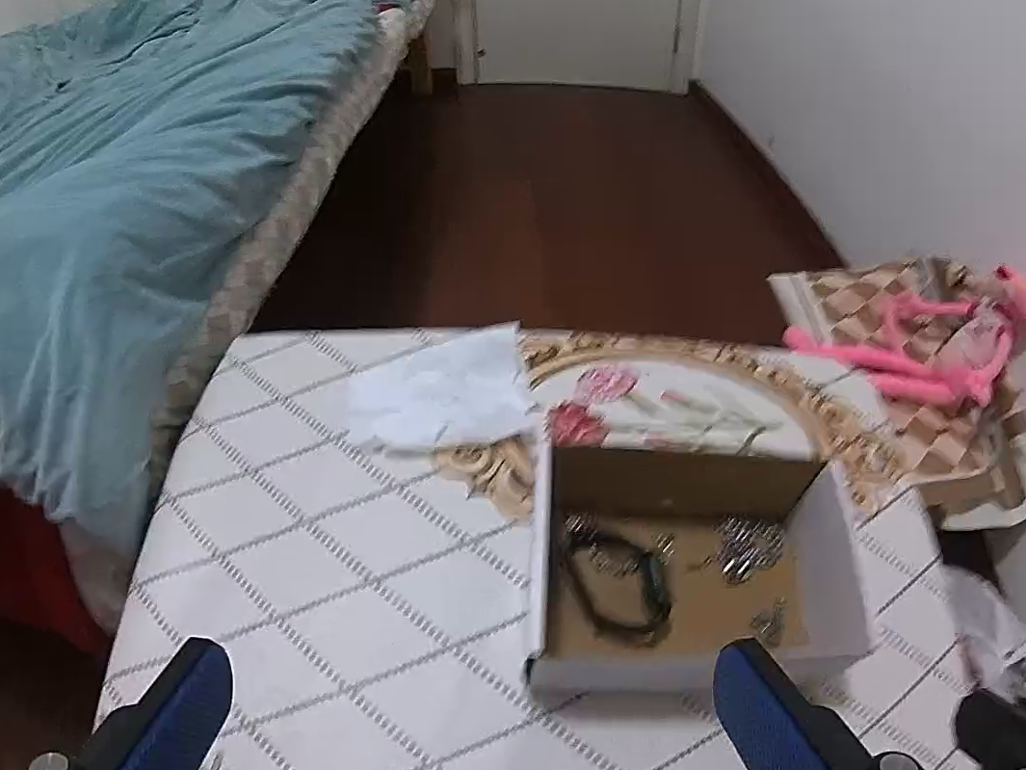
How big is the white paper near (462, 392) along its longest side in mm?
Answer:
At full length, the white paper near (462, 392) measures close to 132 millimetres.
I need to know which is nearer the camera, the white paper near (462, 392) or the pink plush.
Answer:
Between the white paper near (462, 392) and the pink plush, the one closer to the camera is the white paper.
